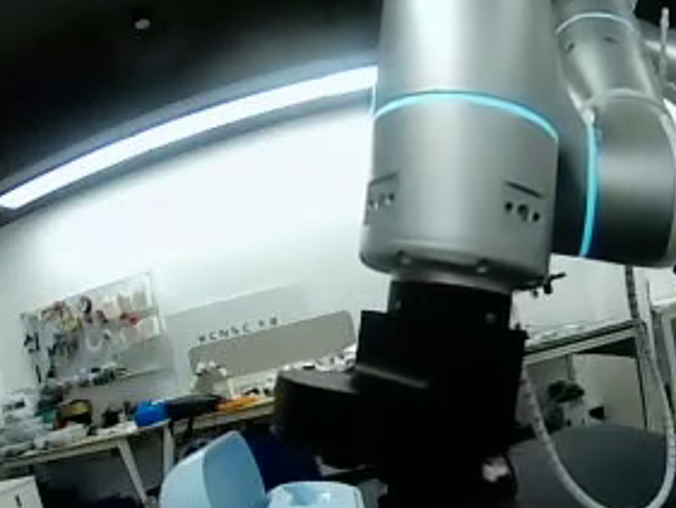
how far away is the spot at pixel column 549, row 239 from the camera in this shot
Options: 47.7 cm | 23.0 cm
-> 23.0 cm
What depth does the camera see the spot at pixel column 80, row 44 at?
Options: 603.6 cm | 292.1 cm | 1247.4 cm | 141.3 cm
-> 292.1 cm
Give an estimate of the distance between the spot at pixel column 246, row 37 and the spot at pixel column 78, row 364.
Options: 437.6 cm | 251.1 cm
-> 251.1 cm
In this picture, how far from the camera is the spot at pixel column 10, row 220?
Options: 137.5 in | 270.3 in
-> 137.5 in
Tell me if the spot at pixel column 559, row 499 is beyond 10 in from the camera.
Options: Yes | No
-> Yes
